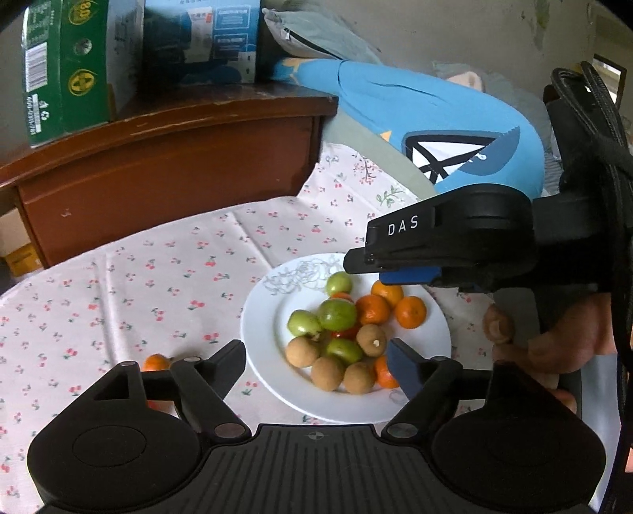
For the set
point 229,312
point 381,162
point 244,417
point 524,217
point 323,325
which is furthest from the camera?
point 381,162

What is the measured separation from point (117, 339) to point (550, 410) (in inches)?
12.96

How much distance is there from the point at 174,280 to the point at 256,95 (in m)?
0.271

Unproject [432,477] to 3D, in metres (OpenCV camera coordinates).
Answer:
(0.022, 0.040, 0.044)

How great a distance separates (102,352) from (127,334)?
0.113ft

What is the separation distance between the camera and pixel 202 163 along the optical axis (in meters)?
0.361

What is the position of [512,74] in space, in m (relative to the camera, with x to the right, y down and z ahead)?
(0.973, -0.991, 0.981)

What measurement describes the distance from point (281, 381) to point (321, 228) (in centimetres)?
24.8

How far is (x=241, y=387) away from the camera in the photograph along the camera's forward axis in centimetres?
23.6

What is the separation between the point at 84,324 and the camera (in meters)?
0.247

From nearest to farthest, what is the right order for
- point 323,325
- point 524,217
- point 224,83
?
1. point 524,217
2. point 323,325
3. point 224,83

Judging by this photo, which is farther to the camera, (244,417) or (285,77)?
(285,77)

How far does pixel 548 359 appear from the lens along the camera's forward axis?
8.8 centimetres

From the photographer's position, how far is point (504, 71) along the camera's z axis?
3.128 ft

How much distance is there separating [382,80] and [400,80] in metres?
0.028

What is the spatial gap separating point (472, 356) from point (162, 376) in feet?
0.961

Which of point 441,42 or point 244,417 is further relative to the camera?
point 441,42

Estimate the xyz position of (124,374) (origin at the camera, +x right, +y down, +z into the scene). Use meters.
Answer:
(-0.064, 0.034, 0.079)

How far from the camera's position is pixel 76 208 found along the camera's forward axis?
0.284m

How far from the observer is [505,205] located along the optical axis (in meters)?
0.095

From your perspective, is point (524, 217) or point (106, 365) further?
point (106, 365)

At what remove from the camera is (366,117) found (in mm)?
352

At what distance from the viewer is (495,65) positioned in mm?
915
